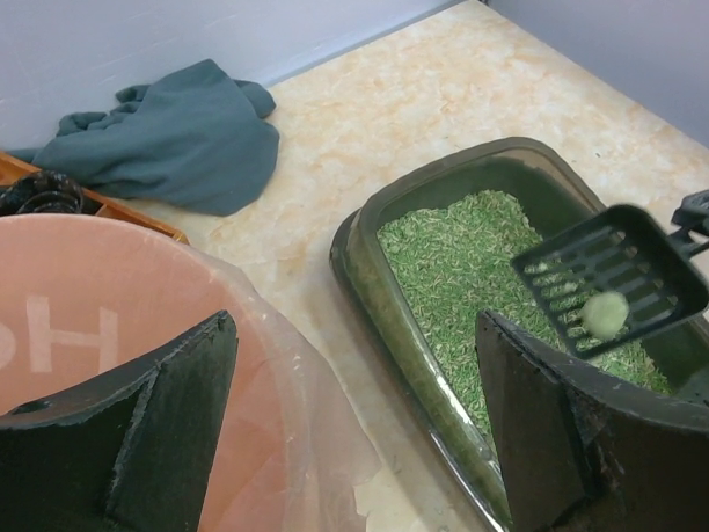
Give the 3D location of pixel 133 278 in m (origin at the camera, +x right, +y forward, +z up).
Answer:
(-0.105, 0.214, -0.006)

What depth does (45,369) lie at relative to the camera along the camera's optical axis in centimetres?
24.8

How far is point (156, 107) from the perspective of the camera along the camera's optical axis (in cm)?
48.4

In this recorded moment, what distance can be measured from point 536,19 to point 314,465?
32.25 inches

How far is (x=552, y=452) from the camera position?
91mm

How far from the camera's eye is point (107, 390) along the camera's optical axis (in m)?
0.085

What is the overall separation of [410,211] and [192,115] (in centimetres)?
25.1

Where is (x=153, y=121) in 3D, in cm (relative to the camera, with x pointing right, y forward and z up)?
(-21.2, 47.3, 15.3)

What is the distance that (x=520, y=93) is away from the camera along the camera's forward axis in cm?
64.2

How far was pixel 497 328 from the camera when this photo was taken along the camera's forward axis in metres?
0.127

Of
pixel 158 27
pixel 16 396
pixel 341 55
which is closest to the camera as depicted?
pixel 16 396

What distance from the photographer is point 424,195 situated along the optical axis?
46.1 cm

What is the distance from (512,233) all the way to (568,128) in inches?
8.59

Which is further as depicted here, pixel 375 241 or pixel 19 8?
pixel 19 8

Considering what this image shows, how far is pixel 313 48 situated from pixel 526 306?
482 millimetres

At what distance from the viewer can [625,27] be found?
0.646 metres

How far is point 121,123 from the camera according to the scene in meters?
0.485

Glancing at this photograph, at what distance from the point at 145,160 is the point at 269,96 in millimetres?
186

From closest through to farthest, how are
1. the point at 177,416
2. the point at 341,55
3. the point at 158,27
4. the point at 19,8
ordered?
the point at 177,416
the point at 19,8
the point at 158,27
the point at 341,55

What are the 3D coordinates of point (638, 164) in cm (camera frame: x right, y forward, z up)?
(36.7, 57.8, 13.1)

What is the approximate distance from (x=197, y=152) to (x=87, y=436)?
1.444 ft

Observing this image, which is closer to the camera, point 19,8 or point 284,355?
point 284,355

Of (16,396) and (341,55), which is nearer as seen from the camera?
(16,396)
